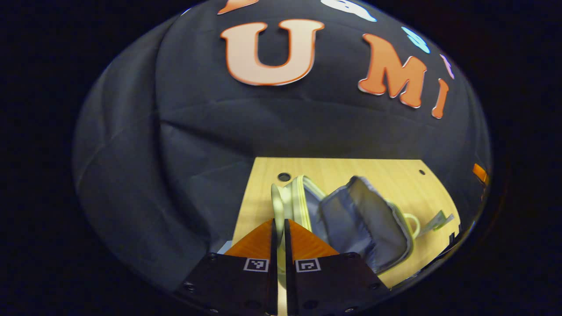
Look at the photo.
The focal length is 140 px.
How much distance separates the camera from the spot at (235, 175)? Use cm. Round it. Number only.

56

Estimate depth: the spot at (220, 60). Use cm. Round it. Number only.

29

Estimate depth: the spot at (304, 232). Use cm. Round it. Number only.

10

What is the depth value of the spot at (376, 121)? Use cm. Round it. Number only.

42

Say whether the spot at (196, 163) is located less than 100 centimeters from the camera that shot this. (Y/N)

Y

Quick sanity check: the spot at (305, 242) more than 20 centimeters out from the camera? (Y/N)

N

